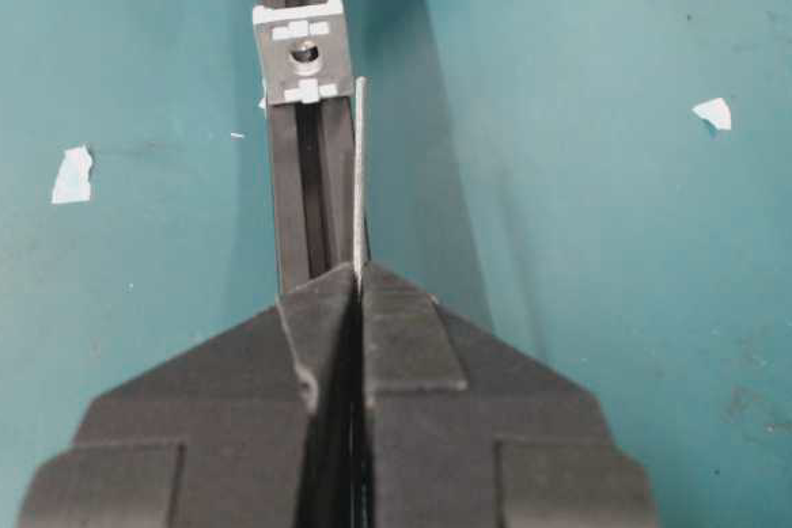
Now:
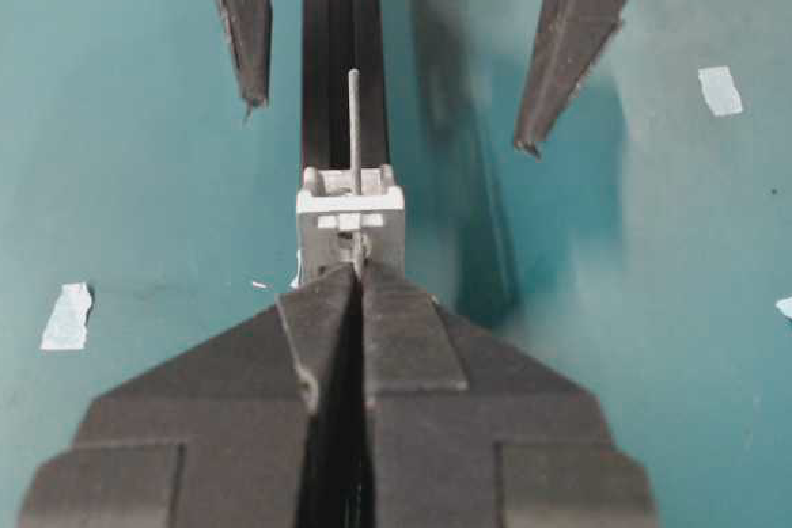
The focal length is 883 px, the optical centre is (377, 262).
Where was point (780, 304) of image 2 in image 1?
[696, 109]
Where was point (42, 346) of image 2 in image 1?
[53, 201]
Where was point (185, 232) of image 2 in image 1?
[169, 98]
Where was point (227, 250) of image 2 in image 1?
[207, 109]
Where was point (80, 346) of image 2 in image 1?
[86, 198]
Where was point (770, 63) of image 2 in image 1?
out of view
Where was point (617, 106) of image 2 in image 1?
out of view
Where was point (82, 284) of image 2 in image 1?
[82, 147]
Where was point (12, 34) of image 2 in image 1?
out of view
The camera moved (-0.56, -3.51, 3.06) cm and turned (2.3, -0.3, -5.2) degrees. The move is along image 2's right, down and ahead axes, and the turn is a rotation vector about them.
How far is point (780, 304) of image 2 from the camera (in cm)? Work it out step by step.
Same point in image 1: (696, 109)
Lens distortion: small
Corrected for the turn = (696, 109) rotated by (-2.3, 0.3, 5.2) degrees = (710, 175)
Disparity in y = 175 - 304 = -129 px
Pixels from centre = 175 - 262 = -87 px
Depth = (focal length × move down - pixels from centre × move ahead) / disparity = (883 × (-3.51) - (-87) × 3.06) / (-129) = (-3099.33 - (-266.22)) / (-129) = -2833.11 / (-129) = 22.0 cm
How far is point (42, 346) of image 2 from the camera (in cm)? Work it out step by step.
Same point in image 1: (53, 201)
Lens distortion: small
Corrected for the turn = (53, 201) rotated by (-2.3, 0.3, 5.2) degrees = (64, 208)
Disparity in y = 208 - 346 = -138 px
Pixels from centre = 208 - 262 = -54 px
Depth = (focal length × move down - pixels from centre × move ahead) / disparity = (883 × (-3.51) - (-54) × 3.06) / (-138) = (-3099.33 - (-165.24)) / (-138) = -2934.09 / (-138) = 21.3 cm
